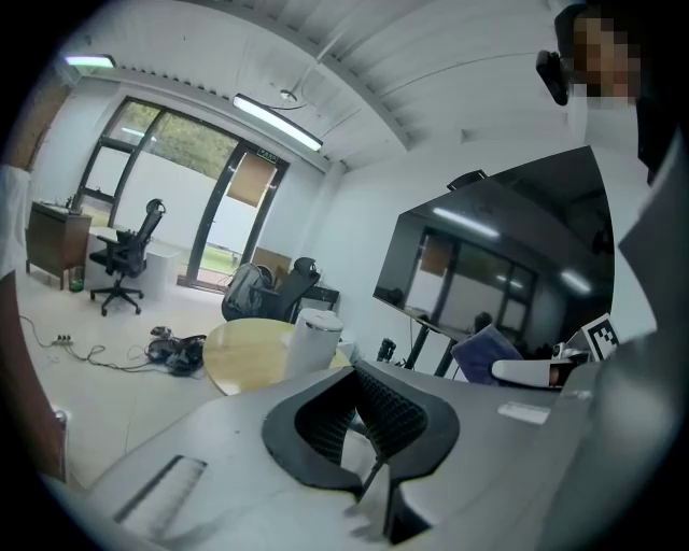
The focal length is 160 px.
Question: In this image, is the kettle at column 313, row 342 over 70 centimetres away from the camera?
Answer: No

Question: What's the distance from my viewpoint to the point at column 216, row 298?
Answer: 220 centimetres

Question: Depth to the point at column 482, row 340, please.
Answer: 17 centimetres

Question: What's the distance from my viewpoint to the point at column 418, row 302?
Answer: 79 centimetres

